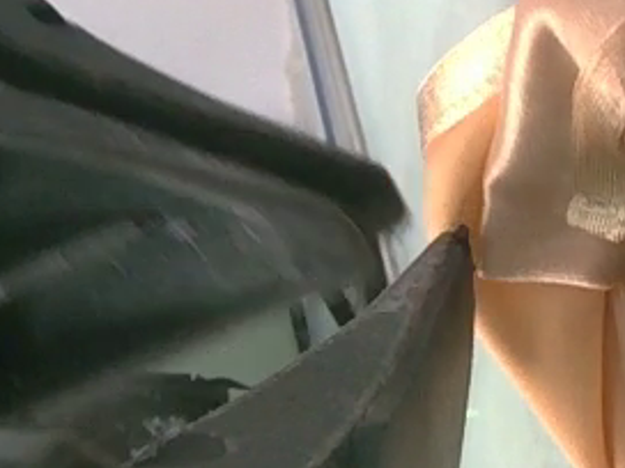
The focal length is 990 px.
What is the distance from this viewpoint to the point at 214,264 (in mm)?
174

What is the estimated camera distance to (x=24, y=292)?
0.610ft

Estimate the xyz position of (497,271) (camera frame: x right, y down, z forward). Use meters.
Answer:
(0.026, 0.005, 0.137)

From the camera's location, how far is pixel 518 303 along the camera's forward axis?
142 mm

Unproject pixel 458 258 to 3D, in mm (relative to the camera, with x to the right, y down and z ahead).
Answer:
(19, 3, 129)

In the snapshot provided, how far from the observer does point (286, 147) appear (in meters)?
0.18

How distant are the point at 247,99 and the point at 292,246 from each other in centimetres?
59.2

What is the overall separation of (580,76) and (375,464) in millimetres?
60

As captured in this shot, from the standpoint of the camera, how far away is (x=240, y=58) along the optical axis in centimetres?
70.6

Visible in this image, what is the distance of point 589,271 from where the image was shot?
0.429ft

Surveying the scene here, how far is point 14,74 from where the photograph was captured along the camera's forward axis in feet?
0.64

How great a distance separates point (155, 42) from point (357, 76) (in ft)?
0.89

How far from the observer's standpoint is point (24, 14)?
0.21 m

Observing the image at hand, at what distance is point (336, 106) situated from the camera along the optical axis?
505 mm

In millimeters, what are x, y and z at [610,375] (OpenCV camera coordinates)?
(42, 21, 139)

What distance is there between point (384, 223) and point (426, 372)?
0.279ft
